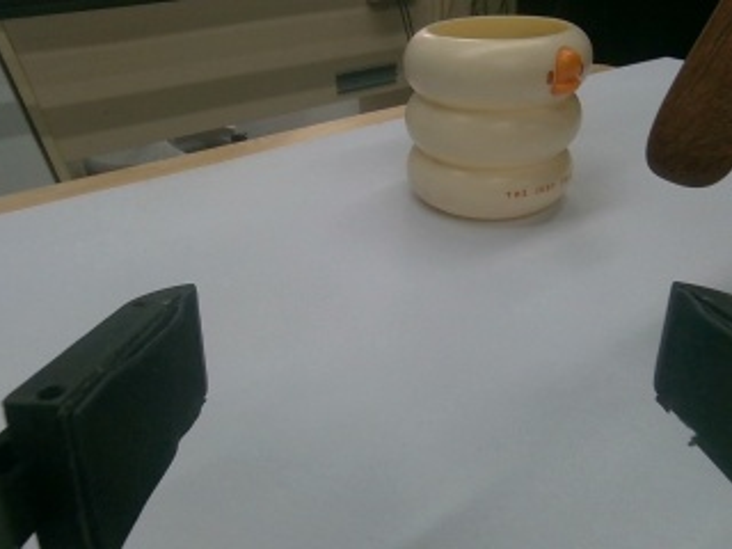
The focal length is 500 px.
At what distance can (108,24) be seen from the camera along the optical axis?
3.791 ft

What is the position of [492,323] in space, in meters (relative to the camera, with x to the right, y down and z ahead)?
(0.057, 0.022, 0.221)

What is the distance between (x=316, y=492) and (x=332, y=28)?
1470 mm

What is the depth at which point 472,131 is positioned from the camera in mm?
264

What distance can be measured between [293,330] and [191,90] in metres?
1.284

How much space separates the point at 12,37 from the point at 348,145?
1094 millimetres

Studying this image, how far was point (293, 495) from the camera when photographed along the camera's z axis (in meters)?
0.160

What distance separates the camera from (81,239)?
30.9 centimetres

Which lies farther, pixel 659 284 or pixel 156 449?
pixel 659 284

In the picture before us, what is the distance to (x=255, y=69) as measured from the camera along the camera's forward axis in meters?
1.371

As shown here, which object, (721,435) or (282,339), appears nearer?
(721,435)

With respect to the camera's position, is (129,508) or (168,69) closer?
(129,508)

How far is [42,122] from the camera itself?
1199mm

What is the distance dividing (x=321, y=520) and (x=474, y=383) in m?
0.077

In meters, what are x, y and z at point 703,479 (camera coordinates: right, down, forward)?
(0.107, 0.065, 0.154)

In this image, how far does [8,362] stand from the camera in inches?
8.69

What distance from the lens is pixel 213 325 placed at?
23.2 cm

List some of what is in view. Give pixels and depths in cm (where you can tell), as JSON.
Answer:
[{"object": "brush handle", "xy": [719, 92]}, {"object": "cup", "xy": [490, 113], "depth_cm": 25.9}]
